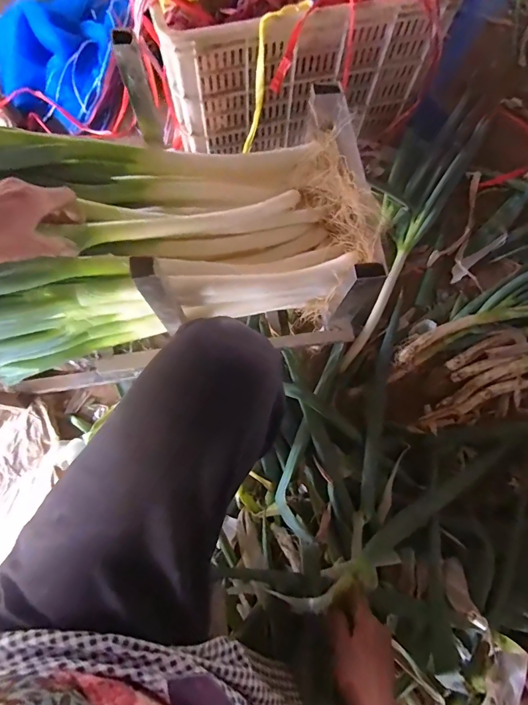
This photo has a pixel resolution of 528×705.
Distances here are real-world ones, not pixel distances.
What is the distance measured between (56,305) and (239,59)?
530 millimetres

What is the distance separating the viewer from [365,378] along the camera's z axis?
774 millimetres

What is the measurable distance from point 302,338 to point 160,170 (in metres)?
0.322

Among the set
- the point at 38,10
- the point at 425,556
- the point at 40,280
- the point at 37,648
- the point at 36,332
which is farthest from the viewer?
the point at 38,10

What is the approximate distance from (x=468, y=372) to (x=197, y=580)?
0.661 metres

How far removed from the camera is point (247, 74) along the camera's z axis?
2.257 ft

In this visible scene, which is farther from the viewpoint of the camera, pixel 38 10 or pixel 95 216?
pixel 38 10

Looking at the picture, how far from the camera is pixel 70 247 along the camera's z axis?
0.430m

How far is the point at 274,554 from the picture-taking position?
1.998ft

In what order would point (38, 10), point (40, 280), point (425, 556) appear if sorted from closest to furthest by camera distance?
point (40, 280) → point (425, 556) → point (38, 10)

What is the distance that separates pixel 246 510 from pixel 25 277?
464mm

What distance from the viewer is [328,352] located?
2.486 ft

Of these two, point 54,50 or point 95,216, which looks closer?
point 95,216

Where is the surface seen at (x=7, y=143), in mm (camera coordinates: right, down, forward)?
(-319, -260, 485)

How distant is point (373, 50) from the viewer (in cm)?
70.9

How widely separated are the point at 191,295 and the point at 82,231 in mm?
140

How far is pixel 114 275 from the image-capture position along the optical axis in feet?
1.540

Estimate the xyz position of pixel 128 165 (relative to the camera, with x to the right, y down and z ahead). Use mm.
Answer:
(-190, -262, 547)

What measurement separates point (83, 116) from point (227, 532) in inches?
36.30

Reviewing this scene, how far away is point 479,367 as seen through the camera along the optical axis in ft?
2.570

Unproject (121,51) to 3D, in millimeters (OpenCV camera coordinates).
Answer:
(-161, -340, 441)

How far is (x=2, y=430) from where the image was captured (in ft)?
2.373

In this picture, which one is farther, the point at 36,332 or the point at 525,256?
the point at 525,256
